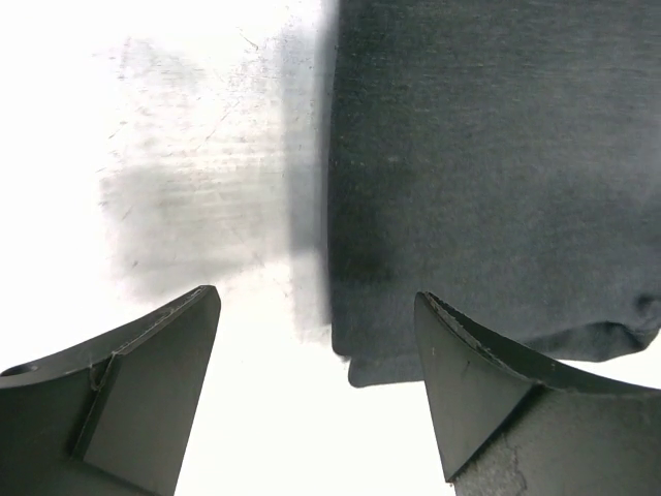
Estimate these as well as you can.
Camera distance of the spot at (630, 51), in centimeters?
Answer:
Around 18.2 cm
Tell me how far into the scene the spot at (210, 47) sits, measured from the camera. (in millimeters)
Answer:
Around 142 mm
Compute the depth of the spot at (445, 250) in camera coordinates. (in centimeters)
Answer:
Around 18.8 cm
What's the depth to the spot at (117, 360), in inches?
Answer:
Around 3.2 in
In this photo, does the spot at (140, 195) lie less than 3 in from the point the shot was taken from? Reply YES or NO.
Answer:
NO
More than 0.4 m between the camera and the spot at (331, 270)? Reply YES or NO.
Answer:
NO
